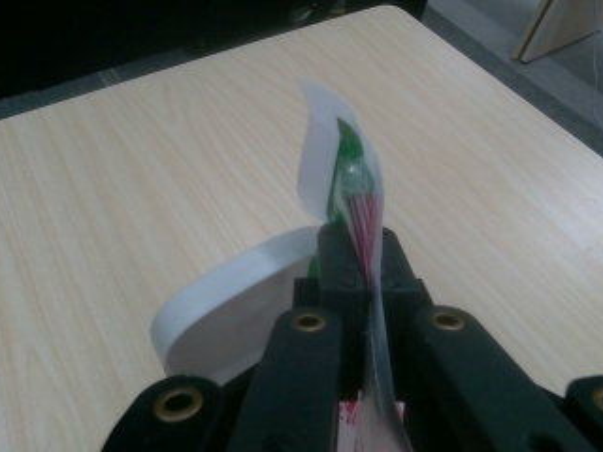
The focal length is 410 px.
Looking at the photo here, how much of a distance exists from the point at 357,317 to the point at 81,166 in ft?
1.174

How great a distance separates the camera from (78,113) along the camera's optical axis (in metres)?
0.400

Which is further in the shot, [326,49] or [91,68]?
[91,68]

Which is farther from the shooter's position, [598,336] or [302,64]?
[302,64]

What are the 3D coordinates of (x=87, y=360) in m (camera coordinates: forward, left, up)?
(0.277, 0.143, -0.091)

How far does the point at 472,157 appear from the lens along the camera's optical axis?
398 mm

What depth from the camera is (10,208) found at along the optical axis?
1.111 feet

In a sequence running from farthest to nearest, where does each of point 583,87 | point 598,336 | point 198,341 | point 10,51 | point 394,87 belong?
point 583,87, point 10,51, point 394,87, point 598,336, point 198,341

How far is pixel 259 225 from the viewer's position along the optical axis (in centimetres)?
34.3

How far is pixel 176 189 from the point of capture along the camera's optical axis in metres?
0.358

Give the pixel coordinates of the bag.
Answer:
(353, 200)

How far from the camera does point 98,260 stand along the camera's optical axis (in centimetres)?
31.7

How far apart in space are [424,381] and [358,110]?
0.393m

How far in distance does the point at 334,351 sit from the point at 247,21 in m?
0.797

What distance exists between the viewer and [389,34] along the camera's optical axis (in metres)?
0.503

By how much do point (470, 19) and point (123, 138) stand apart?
1708mm

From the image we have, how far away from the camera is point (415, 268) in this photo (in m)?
0.328

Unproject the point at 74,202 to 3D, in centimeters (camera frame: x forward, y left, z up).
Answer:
(34.5, 18.9, 2.0)

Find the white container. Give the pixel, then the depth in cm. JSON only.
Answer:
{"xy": [227, 307], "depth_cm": 10.7}

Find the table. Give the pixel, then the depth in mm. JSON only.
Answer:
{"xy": [106, 189], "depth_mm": 354}
